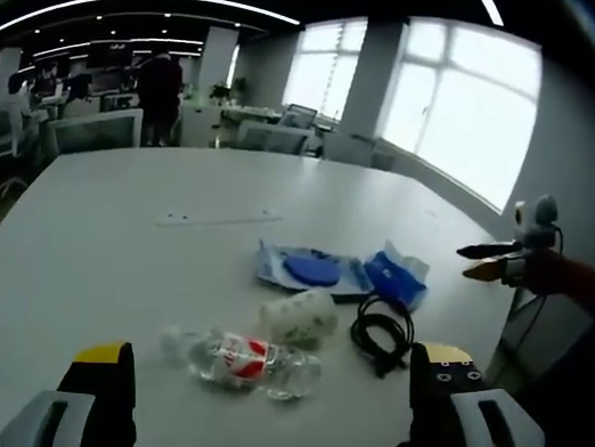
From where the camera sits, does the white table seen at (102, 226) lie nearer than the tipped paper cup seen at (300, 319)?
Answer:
no
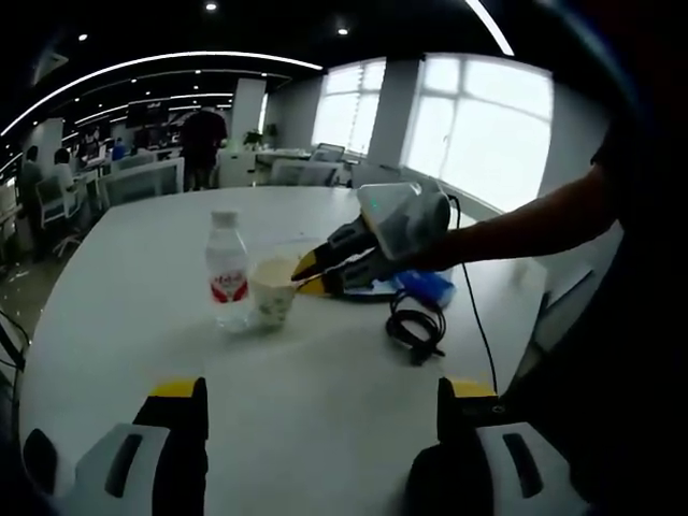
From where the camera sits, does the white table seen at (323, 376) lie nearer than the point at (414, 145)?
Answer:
yes
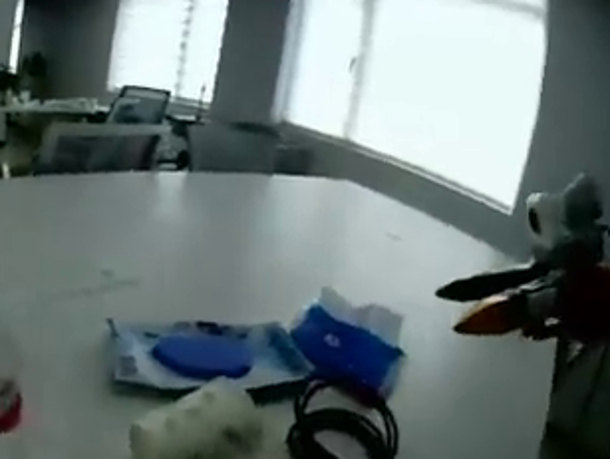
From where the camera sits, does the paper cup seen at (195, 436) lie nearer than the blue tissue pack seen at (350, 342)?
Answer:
yes
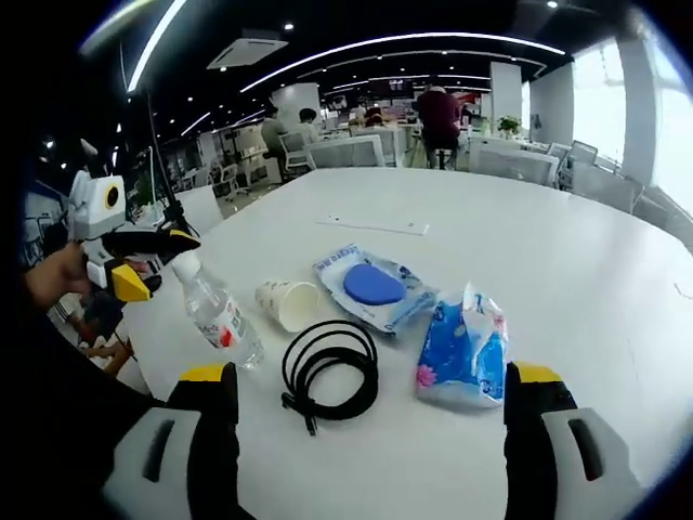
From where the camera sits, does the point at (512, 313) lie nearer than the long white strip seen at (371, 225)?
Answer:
yes
